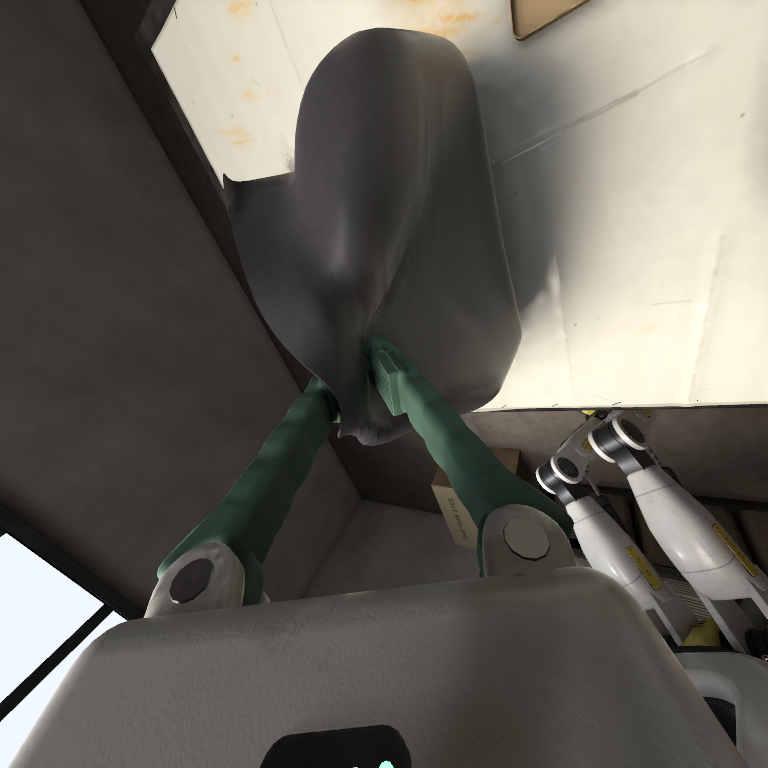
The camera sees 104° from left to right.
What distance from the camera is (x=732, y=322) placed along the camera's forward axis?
0.358 metres

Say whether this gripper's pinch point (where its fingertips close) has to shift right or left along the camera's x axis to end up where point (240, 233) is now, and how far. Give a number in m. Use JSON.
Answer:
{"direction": "left", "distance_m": 0.075}

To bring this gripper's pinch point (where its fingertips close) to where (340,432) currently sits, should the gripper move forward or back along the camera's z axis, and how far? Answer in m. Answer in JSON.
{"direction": "back", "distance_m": 0.033}

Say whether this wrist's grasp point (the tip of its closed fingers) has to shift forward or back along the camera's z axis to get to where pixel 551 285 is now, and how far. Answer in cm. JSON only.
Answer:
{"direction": "forward", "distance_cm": 24.7}

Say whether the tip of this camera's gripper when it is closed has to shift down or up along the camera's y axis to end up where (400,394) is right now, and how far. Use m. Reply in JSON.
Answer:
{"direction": "down", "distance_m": 0.019}

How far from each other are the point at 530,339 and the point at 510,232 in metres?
0.165

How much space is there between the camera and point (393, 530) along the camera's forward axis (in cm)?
223.9

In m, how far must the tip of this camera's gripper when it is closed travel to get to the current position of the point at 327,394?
0.045

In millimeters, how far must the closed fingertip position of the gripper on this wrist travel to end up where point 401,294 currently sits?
73

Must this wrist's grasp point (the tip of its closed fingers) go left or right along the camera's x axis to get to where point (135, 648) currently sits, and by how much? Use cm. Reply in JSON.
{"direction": "left", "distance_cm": 3.1}

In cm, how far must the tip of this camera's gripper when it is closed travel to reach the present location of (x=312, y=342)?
4.7

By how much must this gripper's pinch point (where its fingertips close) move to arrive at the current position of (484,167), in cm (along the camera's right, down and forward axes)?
(11.8, -21.7, 14.1)

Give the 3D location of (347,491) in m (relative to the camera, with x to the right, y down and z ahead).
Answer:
(-0.307, 0.905, 2.496)

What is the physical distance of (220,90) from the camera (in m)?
0.486

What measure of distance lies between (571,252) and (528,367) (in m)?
0.183

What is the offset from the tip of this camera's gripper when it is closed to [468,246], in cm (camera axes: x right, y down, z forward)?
(9.9, -13.0, 13.5)

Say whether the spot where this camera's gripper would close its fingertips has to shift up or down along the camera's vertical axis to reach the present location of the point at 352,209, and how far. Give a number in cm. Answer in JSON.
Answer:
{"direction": "up", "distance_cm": 6.9}

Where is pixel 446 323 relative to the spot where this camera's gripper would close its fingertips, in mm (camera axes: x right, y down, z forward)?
(63, -36, 73)

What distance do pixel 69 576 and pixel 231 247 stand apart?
1.675m

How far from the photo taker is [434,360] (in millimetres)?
220
